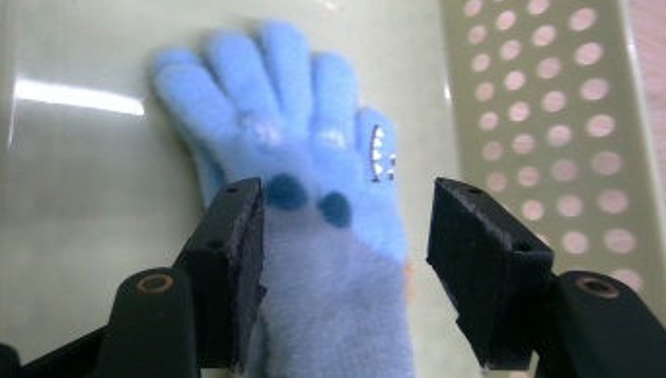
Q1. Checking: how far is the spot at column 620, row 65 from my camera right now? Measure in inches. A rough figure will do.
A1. roughly 7 in

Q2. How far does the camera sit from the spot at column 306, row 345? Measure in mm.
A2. roughly 121 mm

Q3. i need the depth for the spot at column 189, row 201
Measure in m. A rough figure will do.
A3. roughly 0.14 m

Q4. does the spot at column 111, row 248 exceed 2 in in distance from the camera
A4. yes

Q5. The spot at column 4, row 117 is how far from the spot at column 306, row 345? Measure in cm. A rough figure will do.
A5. roughly 11 cm

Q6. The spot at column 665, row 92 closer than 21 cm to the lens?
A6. no

